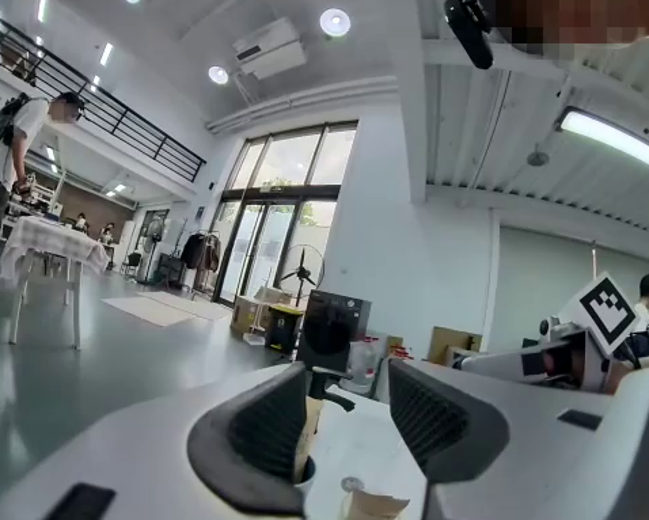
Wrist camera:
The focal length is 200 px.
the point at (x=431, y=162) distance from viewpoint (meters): 2.1
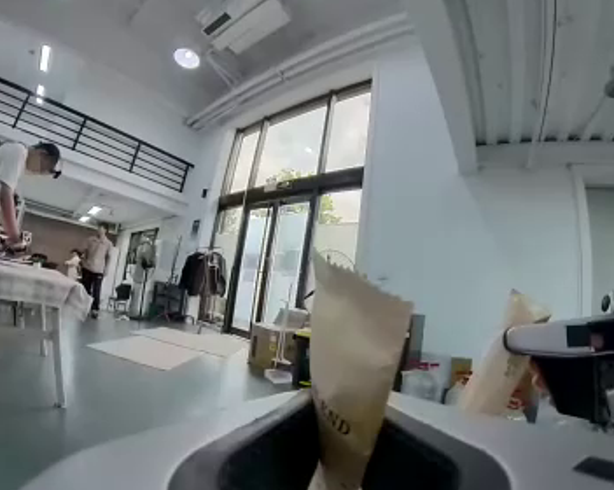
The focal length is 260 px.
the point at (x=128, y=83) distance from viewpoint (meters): 4.5
